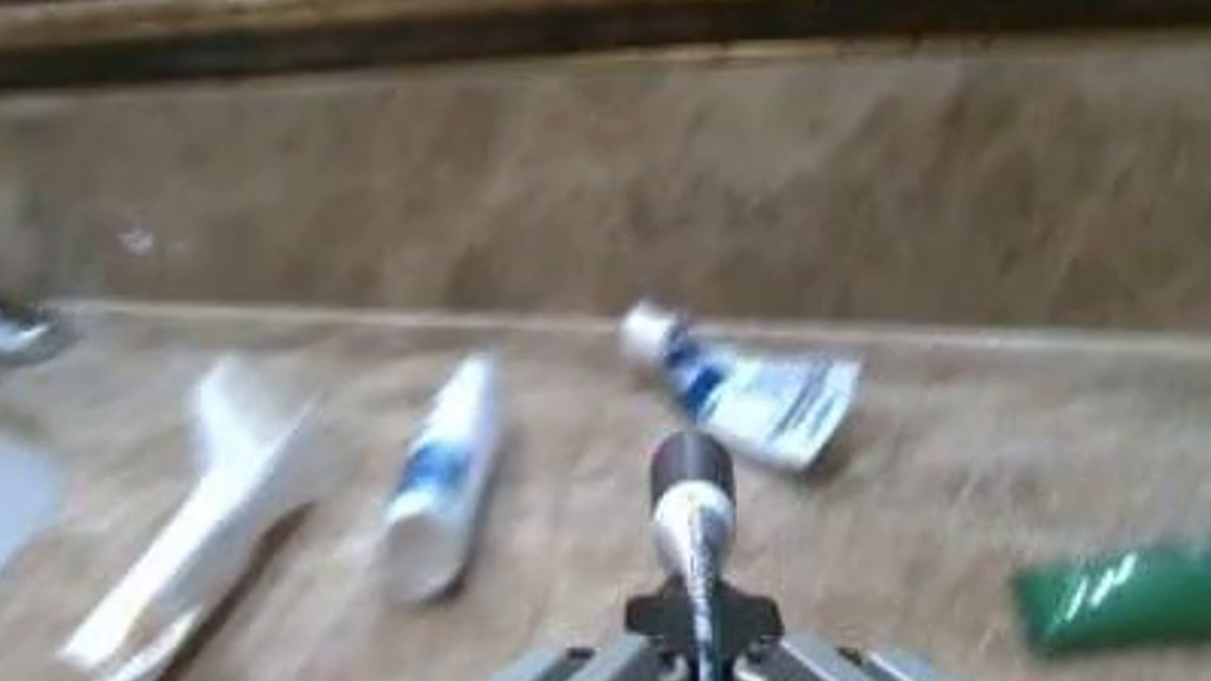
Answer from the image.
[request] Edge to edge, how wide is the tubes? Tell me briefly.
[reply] 41 millimetres or so.
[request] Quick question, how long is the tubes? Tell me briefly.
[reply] Best guess, 129 millimetres.
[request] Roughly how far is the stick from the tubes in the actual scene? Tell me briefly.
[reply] Roughly 101 millimetres in a straight line.
